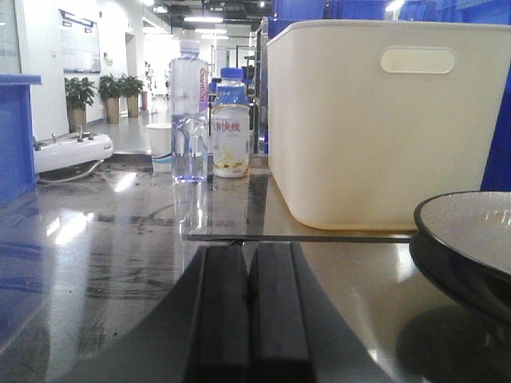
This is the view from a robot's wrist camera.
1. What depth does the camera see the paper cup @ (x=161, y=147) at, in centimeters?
I'd estimate 68.7 cm.
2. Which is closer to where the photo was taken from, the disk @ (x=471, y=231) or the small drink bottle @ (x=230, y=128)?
Closer: the disk
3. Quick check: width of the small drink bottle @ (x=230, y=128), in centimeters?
Somewhere near 6.2 cm.
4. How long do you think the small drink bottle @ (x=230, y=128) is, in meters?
Around 0.184 m, longest side.
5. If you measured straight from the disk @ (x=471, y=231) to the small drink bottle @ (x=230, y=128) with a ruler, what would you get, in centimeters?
Roughly 41.0 cm.
